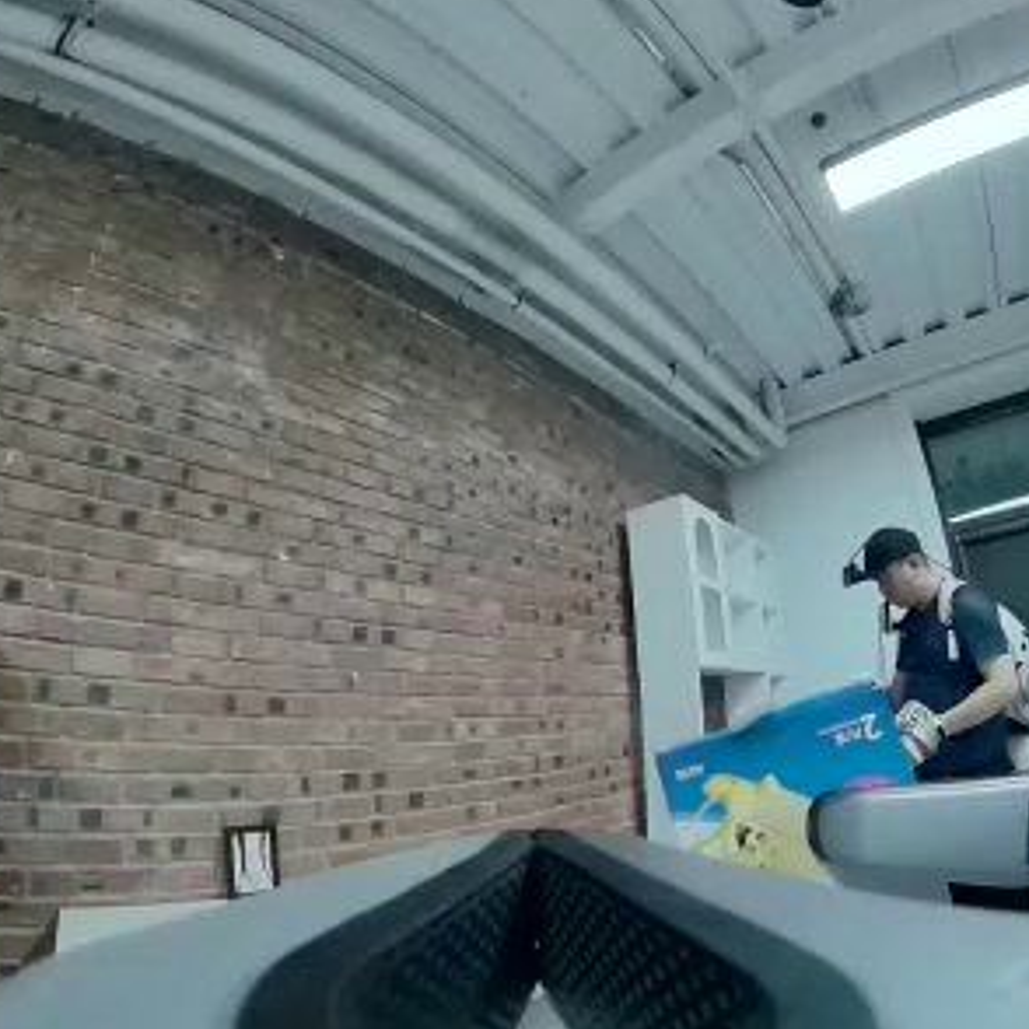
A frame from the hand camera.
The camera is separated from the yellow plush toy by 16.6 centimetres.
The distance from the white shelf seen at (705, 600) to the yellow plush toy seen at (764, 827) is 189.1 centimetres.
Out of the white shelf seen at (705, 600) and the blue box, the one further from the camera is the white shelf.
